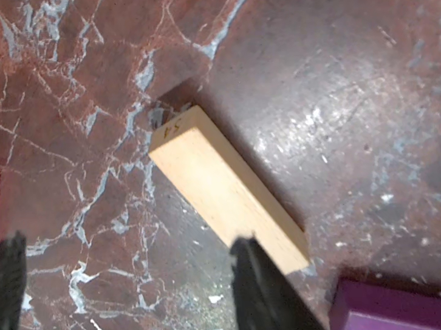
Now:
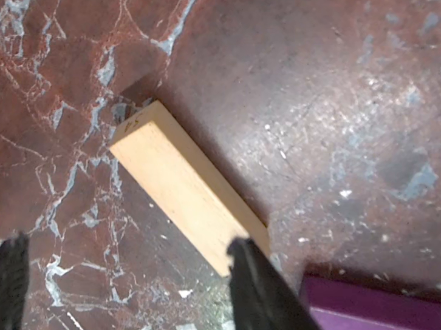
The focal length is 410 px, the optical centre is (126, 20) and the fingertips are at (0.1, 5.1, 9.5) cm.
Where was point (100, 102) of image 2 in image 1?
[136, 107]
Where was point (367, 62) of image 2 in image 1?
[416, 66]
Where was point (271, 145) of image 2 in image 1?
[312, 149]
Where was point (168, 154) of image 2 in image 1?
[209, 160]
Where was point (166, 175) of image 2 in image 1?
[204, 180]
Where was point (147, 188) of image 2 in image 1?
[185, 194]
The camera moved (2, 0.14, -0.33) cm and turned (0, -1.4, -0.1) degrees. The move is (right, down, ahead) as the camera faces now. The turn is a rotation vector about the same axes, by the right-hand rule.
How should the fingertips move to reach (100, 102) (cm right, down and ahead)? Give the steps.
Same point in image 1: (136, 107)
Lens distortion: small
With the camera's turn undone = (136, 107) rotated by (0, 1.4, 0.1) degrees = (146, 107)
Shift in x = 146 − 100 = 46 px
Pixels from centre = 146 − 126 = 20 px
Depth = (focal length × move right − pixels from centre × move ahead) / shift = (410 × 2 − 20 × (-0.33)) / 46 = (820 − (-6.6)) / 46 = 826.6 / 46 = 18.0 cm
Right of the camera ≈ -1.2 cm
Down from the camera ≈ 3.4 cm
Offset = (right, down, depth) − fingertips = (-1.2, 3.4, 18.0) − (0.1, 5.1, 9.5) = (-1.3, -1.7, 8.5) cm
Would closing now pinch that exact spot? no
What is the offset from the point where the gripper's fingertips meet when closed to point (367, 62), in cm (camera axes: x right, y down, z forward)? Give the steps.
Same point in image 1: (416, 66)
Lens distortion: small
With the camera's turn undone = (416, 66) rotated by (0, 1.4, 0.1) degrees = (431, 67)
Shift in x = 431 − 367 = 64 px
Pixels from centre = 431 − 126 = 305 px
Depth = (focal length × move right − pixels from centre × move ahead) / shift = (410 × 2 − 305 × (-0.33)) / 64 = (820 − (-100.65)) / 64 = 920.65 / 64 = 14.4 cm
Right of the camera = (x − centre x) × depth / focal length = (367 − 126) × 14.4 / 410 = 8.5 cm
Down from the camera = (y − centre y) × depth / focal length = (62 − 20) × 14.4 / 410 = 1.5 cm
Offset = (right, down, depth) − fingertips = (8.5, 1.5, 14.4) − (0.1, 5.1, 9.5) = (8.4, -3.6, 4.9) cm
Would closing now pinch that exact spot? no
